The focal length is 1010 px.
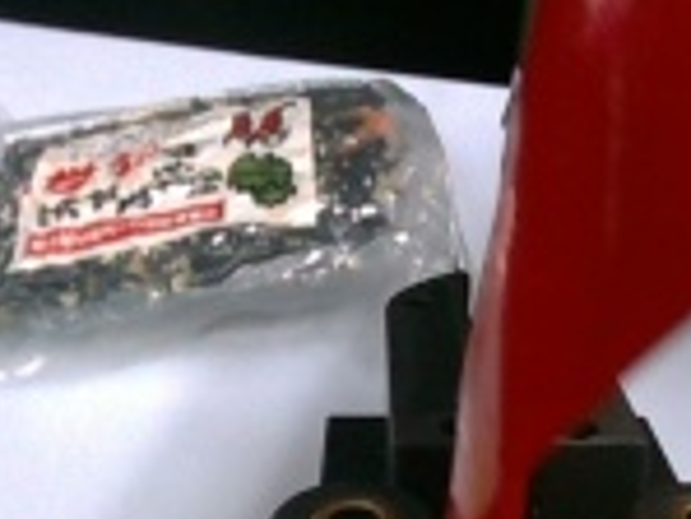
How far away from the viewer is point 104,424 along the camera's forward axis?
0.344 meters

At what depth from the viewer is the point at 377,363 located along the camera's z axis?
0.362 metres

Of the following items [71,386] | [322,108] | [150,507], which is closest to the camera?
[150,507]

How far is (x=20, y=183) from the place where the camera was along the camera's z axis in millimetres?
432

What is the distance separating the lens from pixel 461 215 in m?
0.432

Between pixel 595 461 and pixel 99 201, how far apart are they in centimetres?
35.0

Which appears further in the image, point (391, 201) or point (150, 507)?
point (391, 201)

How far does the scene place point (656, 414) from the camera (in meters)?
0.339

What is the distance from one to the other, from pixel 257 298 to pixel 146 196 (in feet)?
0.231

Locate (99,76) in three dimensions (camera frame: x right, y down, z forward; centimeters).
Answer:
(-12.9, -9.6, 54.5)

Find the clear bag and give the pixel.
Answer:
[173,201]

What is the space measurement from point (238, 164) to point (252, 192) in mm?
18

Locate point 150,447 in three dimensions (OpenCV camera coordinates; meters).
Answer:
(-0.065, 0.063, 0.334)

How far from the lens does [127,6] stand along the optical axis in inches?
48.81

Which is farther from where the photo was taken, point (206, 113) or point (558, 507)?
point (206, 113)

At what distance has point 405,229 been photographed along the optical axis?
369 millimetres

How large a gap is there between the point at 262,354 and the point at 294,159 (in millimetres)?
84

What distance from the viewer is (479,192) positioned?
1.463 ft
